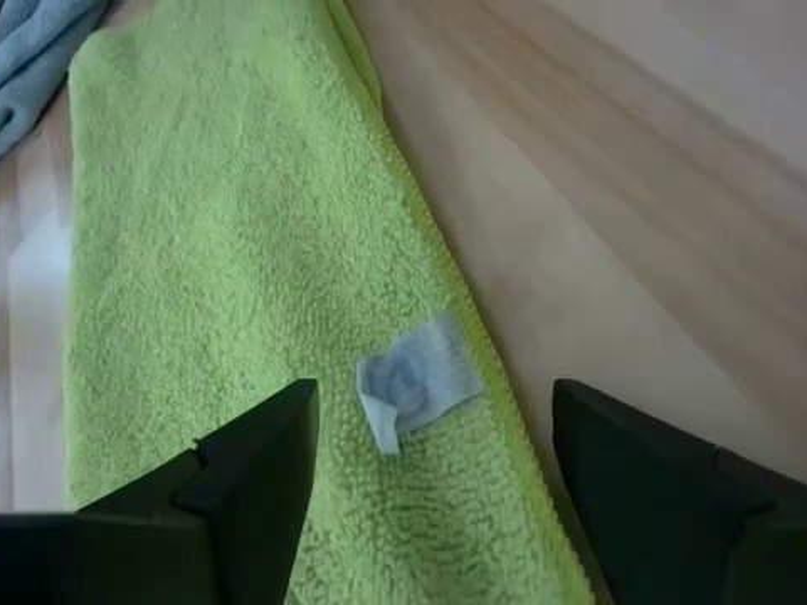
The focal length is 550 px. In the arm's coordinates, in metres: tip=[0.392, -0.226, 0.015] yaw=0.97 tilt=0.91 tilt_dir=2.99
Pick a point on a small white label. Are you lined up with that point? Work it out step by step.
Small white label: at (414, 377)
Spot straight below the gripper: (451, 409)
Error right in the image: about -0.008 m
Error up in the image: about 0.009 m
Image right, in the arm's axes = (cos(yaw), sin(yaw)) = (cos(0.97), sin(0.97)) = (0.565, 0.825)
Image up, in the arm's axes = (-sin(yaw), cos(yaw)) = (-0.825, 0.565)
Move = error right * image right + error up * image up = -0.008 * (0.565, 0.825) + 0.009 * (-0.825, 0.565) = (-0.012, -0.002) m
New position = tip + move = (0.392, -0.226) + (-0.012, -0.002) = (0.380, -0.228) m
Distance to move = sqrt((-0.012)^2 + (-0.002)^2) = 0.012 m
Lined up (within 0.02 m)? 0.012 < 0.02, so yes
